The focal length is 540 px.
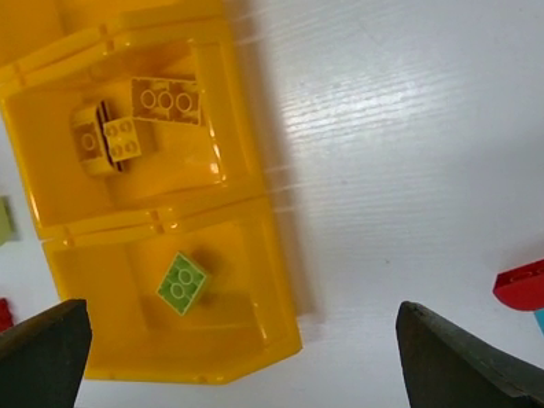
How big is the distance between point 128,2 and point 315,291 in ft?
0.868

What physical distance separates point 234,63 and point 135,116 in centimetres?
9.6

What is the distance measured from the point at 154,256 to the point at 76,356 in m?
0.334

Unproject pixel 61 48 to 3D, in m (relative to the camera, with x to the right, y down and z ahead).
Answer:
(-0.141, -0.103, 0.364)

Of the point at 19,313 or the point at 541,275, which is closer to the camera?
the point at 541,275

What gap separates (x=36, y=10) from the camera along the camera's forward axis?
43.7 cm

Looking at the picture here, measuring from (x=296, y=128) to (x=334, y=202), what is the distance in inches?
2.32

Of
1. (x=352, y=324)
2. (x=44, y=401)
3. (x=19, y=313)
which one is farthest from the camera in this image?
(x=19, y=313)

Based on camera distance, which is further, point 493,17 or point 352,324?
point 352,324

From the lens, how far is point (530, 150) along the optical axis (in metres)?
0.323

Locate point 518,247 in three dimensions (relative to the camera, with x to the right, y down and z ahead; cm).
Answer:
(15.4, 2.8, 33.7)

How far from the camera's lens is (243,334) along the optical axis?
42.3 cm

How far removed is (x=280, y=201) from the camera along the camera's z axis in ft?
1.327

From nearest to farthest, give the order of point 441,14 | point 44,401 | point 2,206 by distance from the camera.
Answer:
point 44,401 < point 441,14 < point 2,206

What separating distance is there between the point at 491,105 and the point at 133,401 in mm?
423

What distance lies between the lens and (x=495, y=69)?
0.323 m

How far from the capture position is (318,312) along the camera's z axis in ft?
1.348

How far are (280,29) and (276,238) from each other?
143 millimetres

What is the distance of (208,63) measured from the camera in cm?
36.0

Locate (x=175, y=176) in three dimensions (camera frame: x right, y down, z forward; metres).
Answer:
(-0.079, -0.022, 0.439)

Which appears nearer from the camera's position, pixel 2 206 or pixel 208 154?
pixel 208 154

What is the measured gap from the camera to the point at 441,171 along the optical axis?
348 mm

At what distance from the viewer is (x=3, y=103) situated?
0.402 meters
